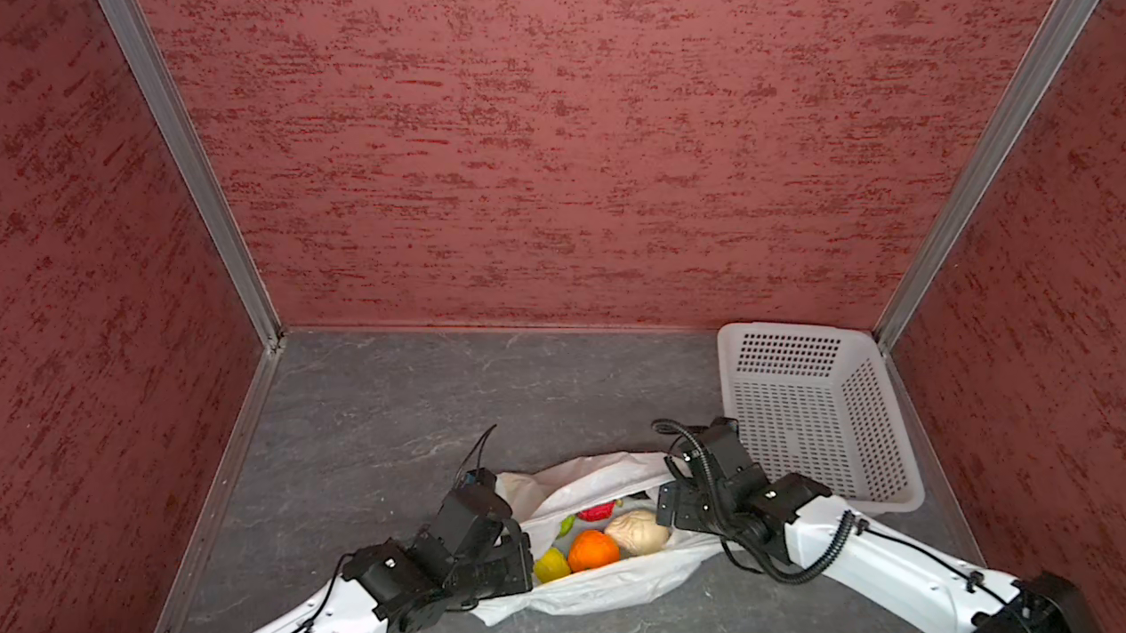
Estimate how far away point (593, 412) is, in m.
1.125
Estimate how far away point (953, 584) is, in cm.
48.6
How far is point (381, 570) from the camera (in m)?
0.577
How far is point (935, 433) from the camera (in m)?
1.136
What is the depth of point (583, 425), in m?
1.104
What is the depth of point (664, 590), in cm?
87.7
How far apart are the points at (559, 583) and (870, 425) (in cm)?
59.6
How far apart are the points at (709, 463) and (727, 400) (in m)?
0.349
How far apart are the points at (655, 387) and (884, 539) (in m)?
0.637
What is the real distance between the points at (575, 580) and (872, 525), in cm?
34.8
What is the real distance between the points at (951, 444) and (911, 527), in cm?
21.3
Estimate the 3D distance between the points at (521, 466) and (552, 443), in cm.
7.3
